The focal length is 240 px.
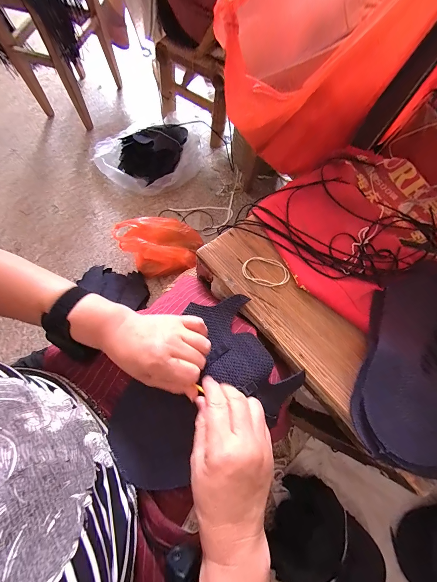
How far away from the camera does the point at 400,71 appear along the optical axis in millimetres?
327

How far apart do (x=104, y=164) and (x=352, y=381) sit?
1047 millimetres

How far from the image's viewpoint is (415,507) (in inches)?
25.75

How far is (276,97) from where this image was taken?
0.333 meters

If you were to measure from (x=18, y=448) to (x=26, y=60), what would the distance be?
1182mm

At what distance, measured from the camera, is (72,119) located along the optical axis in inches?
42.12

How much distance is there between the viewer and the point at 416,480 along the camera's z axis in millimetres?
292

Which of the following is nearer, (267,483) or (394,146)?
(267,483)

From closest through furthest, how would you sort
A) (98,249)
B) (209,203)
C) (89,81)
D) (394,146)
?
(394,146)
(98,249)
(209,203)
(89,81)

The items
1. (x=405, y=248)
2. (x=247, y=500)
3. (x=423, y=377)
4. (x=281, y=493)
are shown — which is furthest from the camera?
(x=281, y=493)

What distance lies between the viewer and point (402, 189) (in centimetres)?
43.8

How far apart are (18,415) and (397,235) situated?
0.531 meters

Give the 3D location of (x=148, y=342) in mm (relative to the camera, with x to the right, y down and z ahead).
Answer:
(-78, 57, 267)

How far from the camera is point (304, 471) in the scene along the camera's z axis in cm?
66.5

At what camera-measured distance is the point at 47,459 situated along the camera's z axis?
7.55 inches

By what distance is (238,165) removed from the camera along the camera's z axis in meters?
1.025

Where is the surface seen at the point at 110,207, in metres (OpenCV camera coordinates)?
(-0.414, -0.319, 0.921)

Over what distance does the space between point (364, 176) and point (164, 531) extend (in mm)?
602

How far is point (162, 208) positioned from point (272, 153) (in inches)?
21.47

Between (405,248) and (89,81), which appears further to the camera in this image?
(89,81)

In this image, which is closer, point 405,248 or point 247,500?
point 247,500

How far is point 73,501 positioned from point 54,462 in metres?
0.034

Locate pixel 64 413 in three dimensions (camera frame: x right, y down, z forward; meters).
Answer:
(-0.160, 0.127, 0.250)
